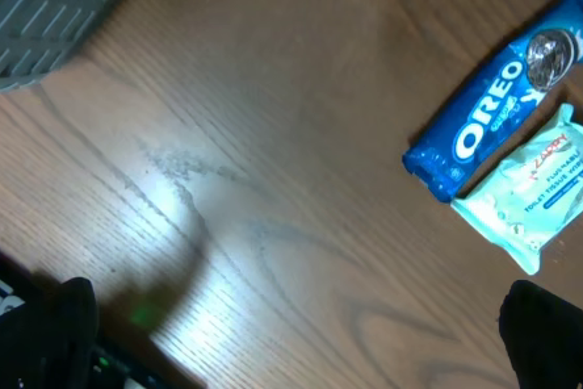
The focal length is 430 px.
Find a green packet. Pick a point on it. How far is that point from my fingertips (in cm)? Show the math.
Where the fingertips would meet: pixel (291, 304), depth ≈ 9.5 cm
Green packet: pixel (565, 170), depth ≈ 32.2 cm
Ahead = object depth − fingertip depth = 32.2 − 9.5 = 22.7 cm
Right of the fingertips ≈ 20.6 cm
Down from the fingertips ≈ -2.1 cm
Total distance = √(ahead² + right² + down²) = √(22.7² + 20.6² + (-2.1)²) = 30.7 cm
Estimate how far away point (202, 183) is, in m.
0.371
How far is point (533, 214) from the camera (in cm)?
33.0
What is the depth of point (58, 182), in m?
0.372
